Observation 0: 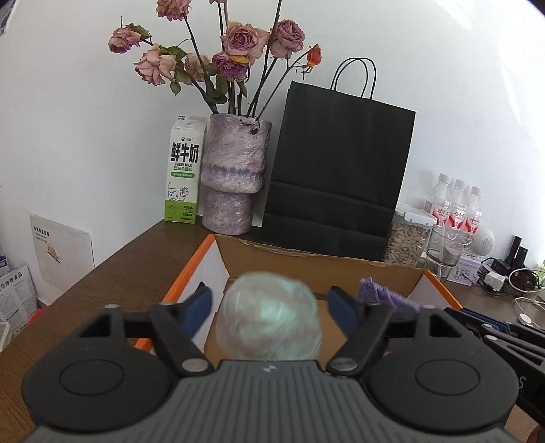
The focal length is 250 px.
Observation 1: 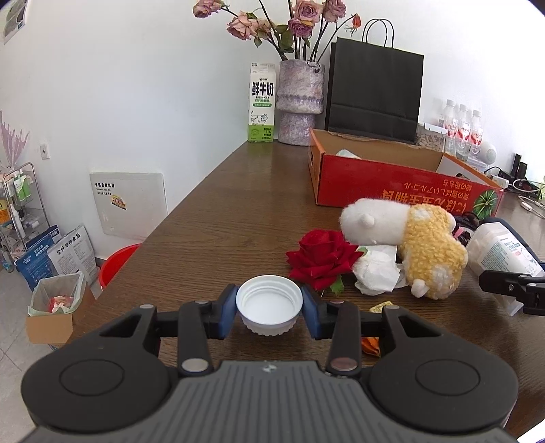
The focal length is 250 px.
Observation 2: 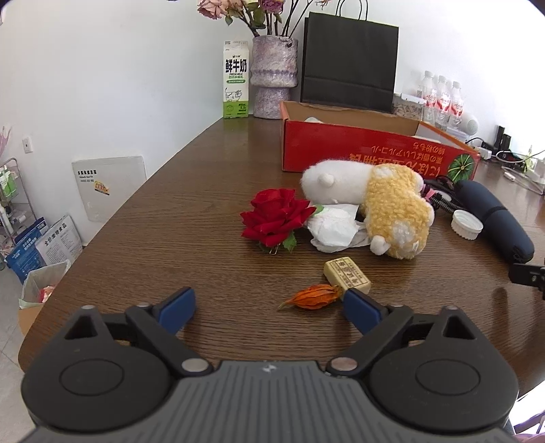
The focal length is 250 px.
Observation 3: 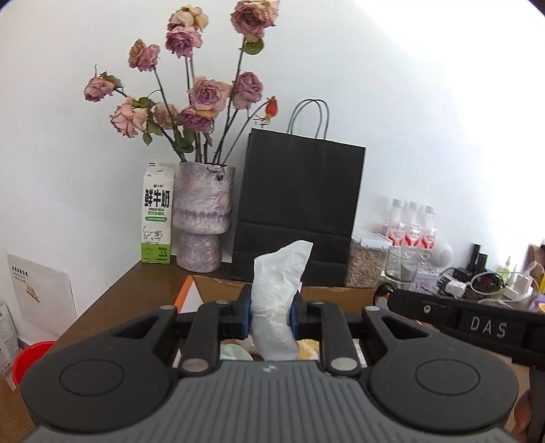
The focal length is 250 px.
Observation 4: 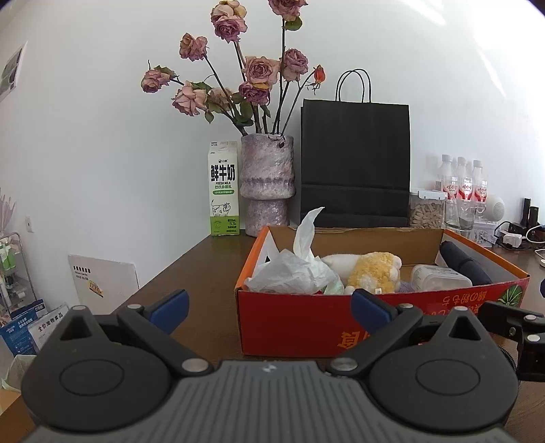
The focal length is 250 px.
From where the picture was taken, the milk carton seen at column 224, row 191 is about 0.613 metres away.
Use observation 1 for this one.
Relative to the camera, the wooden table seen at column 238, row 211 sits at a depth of 0.321 metres.
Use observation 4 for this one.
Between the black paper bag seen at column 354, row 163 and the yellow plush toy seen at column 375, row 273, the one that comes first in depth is the yellow plush toy.
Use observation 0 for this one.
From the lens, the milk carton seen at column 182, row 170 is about 0.512 metres away.
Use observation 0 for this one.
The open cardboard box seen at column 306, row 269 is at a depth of 0.353 metres.
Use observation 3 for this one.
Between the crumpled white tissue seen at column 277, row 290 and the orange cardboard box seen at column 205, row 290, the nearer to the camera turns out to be the crumpled white tissue.
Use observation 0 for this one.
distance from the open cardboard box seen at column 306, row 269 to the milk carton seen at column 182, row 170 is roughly 0.339 metres
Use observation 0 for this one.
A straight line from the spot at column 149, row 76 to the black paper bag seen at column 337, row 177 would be 0.389 metres long.
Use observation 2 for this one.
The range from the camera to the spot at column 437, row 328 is 0.071 metres.
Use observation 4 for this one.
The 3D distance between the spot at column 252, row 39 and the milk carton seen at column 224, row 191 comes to 0.465 metres.
